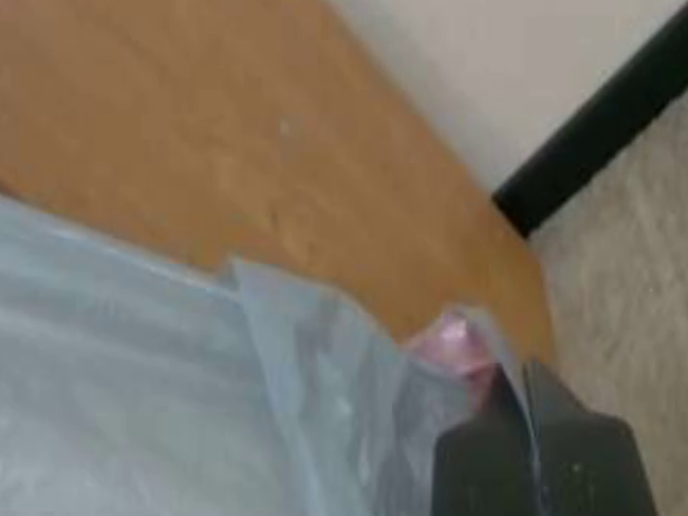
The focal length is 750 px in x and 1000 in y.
The distance from the camera to pixel (433, 185) is 0.608 m.
distance from pixel (433, 185) to pixel (609, 2) is roughly 0.197 m
The distance between the lens and pixel (529, 73) is 0.667 m.
Judging by eye, pixel (535, 104) is 0.680 m from the camera.
